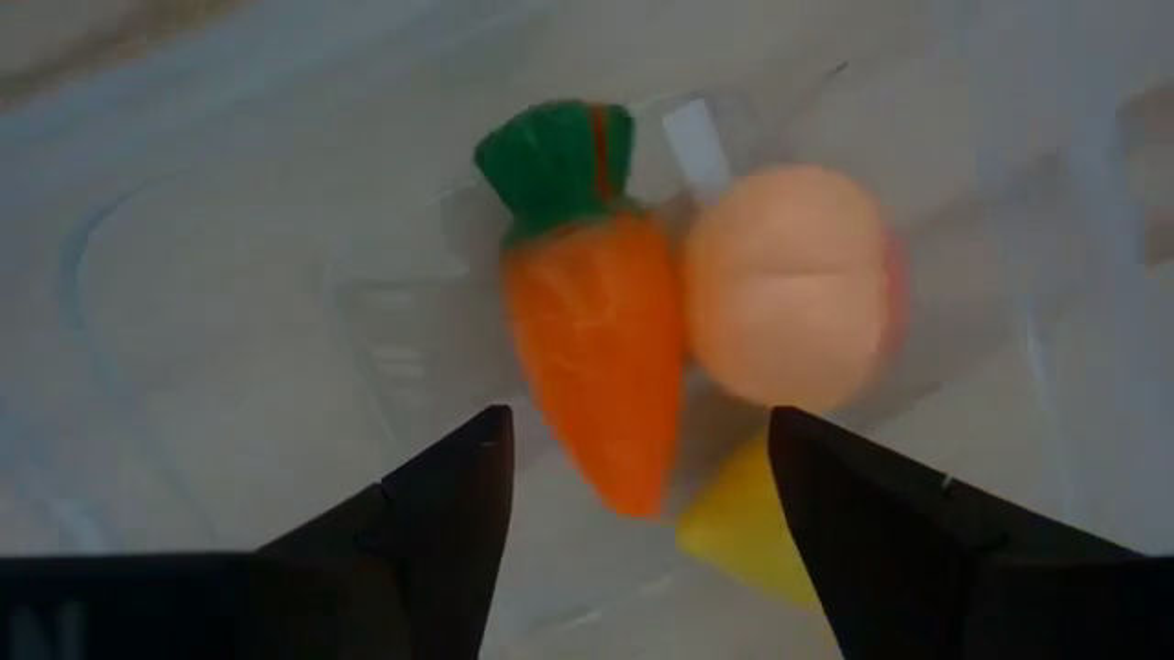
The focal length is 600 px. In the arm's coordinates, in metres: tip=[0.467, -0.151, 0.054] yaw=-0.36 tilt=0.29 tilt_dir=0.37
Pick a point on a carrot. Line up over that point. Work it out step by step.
Carrot: at (589, 268)
Spot straight below the gripper: (627, 419)
Offset right in the picture ≈ -0.008 m
Offset up in the picture ≈ 0.031 m
Picture right, in the arm's axes = (cos(yaw), sin(yaw)) = (cos(-0.36), sin(-0.36)) = (0.936, -0.352)
Picture up, in the arm's axes = (-sin(yaw), cos(yaw)) = (0.352, 0.936)
Move = offset right * picture right + offset up * picture up = -0.008 * (0.936, -0.352) + 0.031 * (0.352, 0.936) = (0.003, 0.032) m
Target = tip + move = (0.467, -0.151) + (0.003, 0.032) = (0.470, -0.119) m
Length of the move = sqrt(0.003^2 + 0.032^2) = 0.032 m
Lined up to begin with (within 0.02 m)? 0.032 >= 0.02, so no
